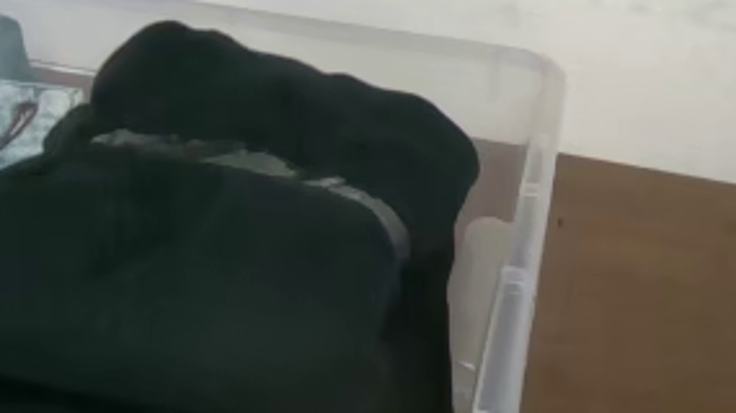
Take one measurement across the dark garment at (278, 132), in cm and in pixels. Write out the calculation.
Real span: about 12.6 cm
Endpoints: (96, 78), (468, 188)
Apparent span = sqrt((468 - 96)^2 + (188 - 78)^2) = 388 px
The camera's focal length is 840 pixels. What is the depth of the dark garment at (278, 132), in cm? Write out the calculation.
Distance = focal length * real span / apparent span = 840 * 12.6 / 388 = 27.3 cm
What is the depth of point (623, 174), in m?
0.616
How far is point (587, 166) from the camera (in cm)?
62.2
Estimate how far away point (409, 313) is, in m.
0.224
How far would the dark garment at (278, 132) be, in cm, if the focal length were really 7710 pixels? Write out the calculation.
Distance = focal length * real span / apparent span = 7710 * 12.6 / 388 = 250.4 cm
